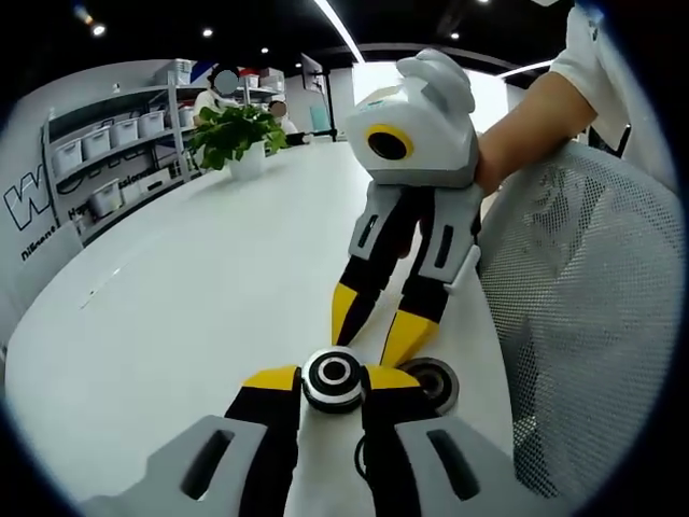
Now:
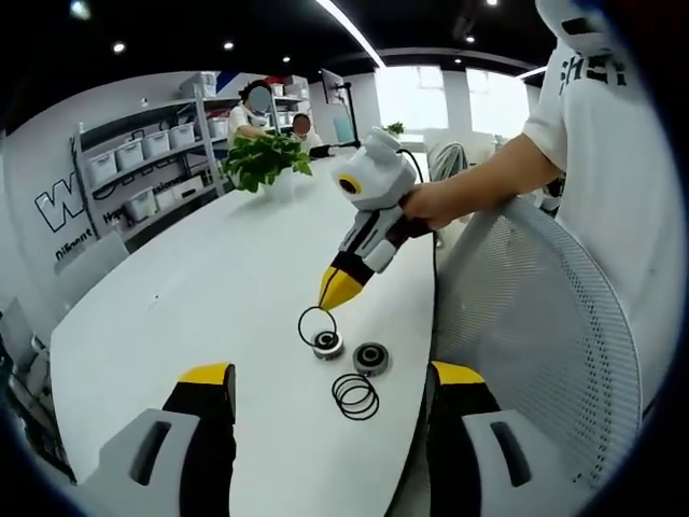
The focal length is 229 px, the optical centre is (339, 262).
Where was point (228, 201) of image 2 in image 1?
[192, 185]
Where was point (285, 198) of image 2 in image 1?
[255, 177]
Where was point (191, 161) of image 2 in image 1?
[159, 152]
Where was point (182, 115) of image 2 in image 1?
[154, 105]
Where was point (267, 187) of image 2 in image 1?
[234, 165]
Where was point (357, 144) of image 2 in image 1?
[334, 132]
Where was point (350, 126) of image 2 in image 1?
[327, 115]
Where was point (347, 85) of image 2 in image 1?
[326, 72]
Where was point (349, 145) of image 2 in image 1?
[324, 134]
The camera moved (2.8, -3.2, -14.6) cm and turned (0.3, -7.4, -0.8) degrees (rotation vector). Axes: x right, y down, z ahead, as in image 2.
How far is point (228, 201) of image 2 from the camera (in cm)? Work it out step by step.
Same point in image 1: (192, 185)
Lens distortion: too large to triangulate
Depth by eye ≈ 108.0 cm
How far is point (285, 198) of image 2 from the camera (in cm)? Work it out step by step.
Same point in image 1: (255, 177)
Lens distortion: too large to triangulate
Depth by eye ≈ 91.5 cm
